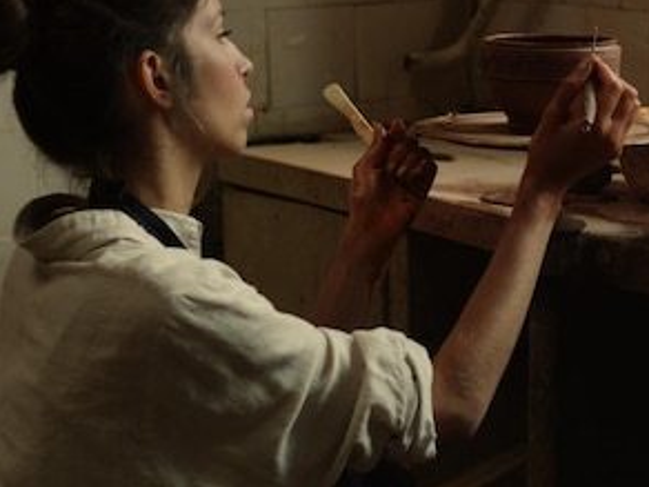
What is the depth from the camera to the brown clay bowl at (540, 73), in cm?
228.9
